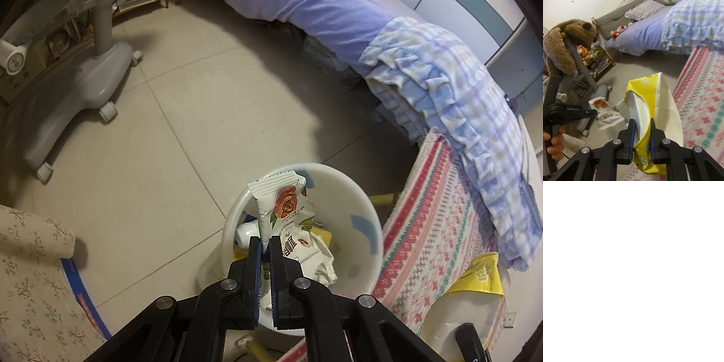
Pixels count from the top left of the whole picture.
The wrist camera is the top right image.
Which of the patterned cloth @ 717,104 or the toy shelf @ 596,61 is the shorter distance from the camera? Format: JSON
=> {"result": "patterned cloth"}
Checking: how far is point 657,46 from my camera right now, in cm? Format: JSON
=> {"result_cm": 67.1}
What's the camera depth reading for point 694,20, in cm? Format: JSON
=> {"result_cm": 27.5}
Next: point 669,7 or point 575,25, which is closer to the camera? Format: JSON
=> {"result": "point 575,25"}
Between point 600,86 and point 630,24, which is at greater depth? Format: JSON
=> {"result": "point 630,24"}
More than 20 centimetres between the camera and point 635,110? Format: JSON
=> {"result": false}
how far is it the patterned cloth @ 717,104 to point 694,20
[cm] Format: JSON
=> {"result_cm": 31.7}
